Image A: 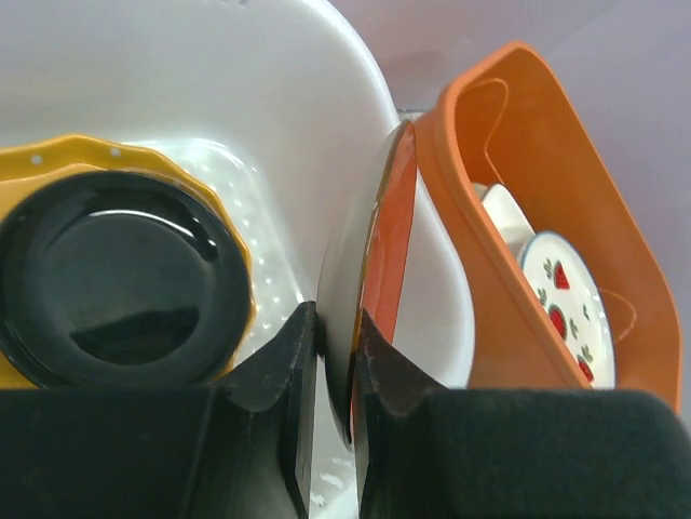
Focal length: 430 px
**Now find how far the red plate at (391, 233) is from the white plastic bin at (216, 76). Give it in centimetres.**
Just about 19.8 cm.

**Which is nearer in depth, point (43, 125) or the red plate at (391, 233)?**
Pretty sure it's the red plate at (391, 233).

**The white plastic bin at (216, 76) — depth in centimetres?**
29.3 cm.

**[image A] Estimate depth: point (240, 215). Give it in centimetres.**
Around 36.0 cm.

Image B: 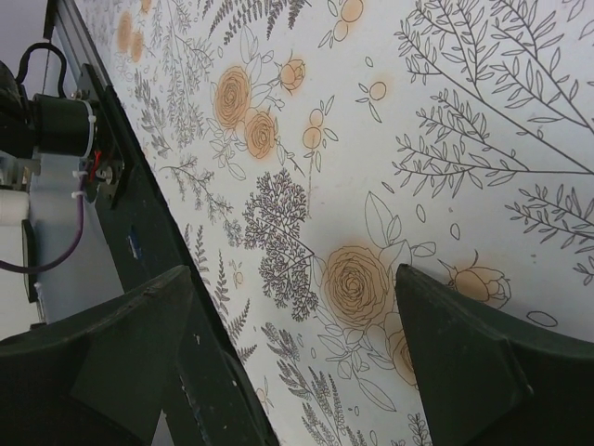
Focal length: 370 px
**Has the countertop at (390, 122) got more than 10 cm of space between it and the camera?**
Yes

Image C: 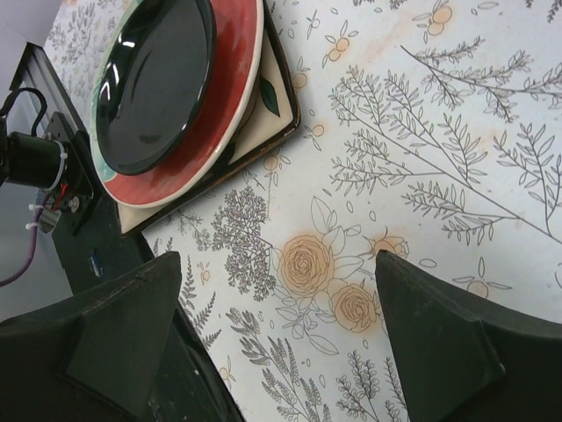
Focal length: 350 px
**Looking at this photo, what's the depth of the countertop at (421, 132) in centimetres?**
Somewhere near 18.9 cm.

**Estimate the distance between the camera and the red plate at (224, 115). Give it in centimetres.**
The depth is 24.1 cm.

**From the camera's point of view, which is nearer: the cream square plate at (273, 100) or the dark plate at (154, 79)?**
Pretty sure it's the cream square plate.

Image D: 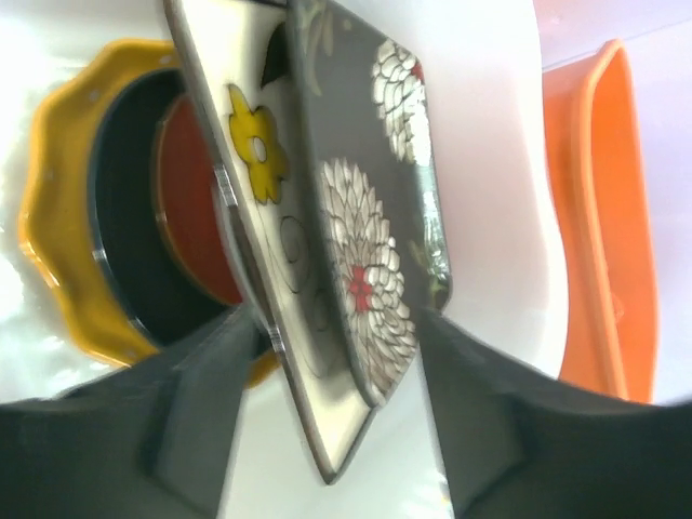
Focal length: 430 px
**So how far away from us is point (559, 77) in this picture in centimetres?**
That's 34.8 cm.

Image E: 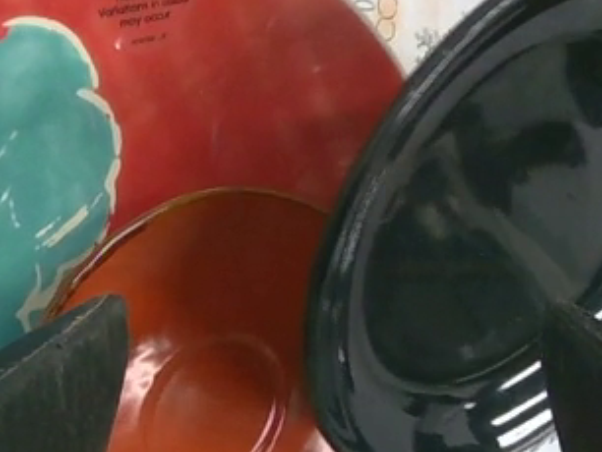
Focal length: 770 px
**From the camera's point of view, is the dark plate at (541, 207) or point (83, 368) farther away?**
The dark plate at (541, 207).

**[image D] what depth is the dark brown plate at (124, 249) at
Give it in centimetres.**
16.4 cm from the camera.

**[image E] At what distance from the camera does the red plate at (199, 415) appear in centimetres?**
Its depth is about 19.8 cm.

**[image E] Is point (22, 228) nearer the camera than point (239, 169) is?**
Yes

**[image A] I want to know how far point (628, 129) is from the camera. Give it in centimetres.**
The depth is 51.8 cm.

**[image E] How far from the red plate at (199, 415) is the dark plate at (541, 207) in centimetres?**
Around 10.5 cm.

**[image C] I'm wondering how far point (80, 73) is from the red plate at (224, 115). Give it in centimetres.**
About 34.9 cm.

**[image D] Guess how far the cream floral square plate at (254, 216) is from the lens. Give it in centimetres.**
Close to 15.9 cm.

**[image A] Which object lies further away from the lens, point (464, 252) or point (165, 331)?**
Point (464, 252) is further away.

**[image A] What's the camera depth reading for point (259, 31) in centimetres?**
Roughly 26.7 cm.

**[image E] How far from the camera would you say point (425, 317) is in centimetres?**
The depth is 19.5 cm.

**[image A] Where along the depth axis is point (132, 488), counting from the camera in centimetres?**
Approximately 2.9 cm.

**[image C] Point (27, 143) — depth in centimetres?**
Close to 39.9 cm.

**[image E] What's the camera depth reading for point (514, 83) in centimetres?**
Looks like 17.5 cm.

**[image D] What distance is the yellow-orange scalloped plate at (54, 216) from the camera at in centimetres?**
Roughly 18.2 cm.

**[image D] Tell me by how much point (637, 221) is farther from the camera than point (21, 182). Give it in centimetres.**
Point (637, 221) is farther by 34.4 cm.

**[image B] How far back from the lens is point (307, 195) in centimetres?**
Point (307, 195) sits about 19.1 cm away.

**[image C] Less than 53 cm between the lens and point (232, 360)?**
Yes

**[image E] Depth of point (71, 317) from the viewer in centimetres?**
Close to 13.1 cm.

